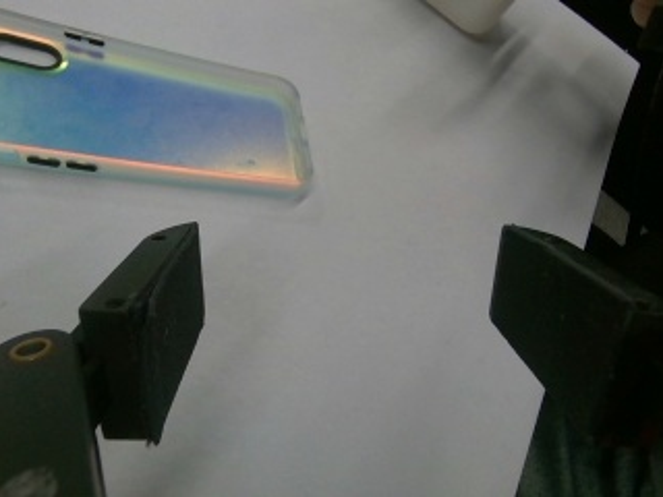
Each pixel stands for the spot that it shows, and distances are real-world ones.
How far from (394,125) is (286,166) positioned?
3.36 inches

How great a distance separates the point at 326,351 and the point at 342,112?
14.1cm

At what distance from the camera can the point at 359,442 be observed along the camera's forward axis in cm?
16.4

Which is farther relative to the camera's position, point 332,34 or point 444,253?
point 332,34

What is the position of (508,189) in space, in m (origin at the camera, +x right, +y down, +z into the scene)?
(0.108, -0.036, 0.283)

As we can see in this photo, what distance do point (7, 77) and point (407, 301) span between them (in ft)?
0.646

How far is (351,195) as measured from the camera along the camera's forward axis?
225 millimetres

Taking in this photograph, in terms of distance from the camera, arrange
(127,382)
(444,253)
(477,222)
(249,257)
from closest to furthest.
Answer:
(127,382), (249,257), (444,253), (477,222)

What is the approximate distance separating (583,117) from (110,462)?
40.7cm

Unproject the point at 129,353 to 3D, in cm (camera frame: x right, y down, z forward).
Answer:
(-3.1, 1.6, 6.6)

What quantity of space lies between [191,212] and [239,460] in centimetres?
9.7

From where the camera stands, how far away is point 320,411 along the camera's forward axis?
0.163 m

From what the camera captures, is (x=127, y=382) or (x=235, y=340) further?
(x=235, y=340)

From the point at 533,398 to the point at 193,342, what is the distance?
172 mm

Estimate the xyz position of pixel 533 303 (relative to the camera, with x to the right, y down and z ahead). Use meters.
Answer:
(0.042, 0.011, 0.096)

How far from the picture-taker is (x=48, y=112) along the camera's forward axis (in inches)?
6.96

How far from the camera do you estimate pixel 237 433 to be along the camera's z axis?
14.7 centimetres

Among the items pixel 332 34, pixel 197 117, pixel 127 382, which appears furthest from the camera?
pixel 332 34

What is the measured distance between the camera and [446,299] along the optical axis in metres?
0.217

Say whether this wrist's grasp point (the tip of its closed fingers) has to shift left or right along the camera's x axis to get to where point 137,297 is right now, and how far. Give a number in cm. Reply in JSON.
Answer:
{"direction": "left", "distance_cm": 3.3}

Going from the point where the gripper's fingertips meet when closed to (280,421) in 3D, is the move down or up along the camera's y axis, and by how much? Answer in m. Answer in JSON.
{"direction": "down", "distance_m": 0.054}

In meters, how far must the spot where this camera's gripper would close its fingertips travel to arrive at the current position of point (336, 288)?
0.081

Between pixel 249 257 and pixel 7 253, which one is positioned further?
pixel 249 257

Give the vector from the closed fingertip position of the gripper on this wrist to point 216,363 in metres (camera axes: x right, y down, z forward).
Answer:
(-0.044, 0.034, 0.043)

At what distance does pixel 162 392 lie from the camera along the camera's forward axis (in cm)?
7.6

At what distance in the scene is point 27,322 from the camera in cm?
13.7

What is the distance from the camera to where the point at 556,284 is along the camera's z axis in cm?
8.9
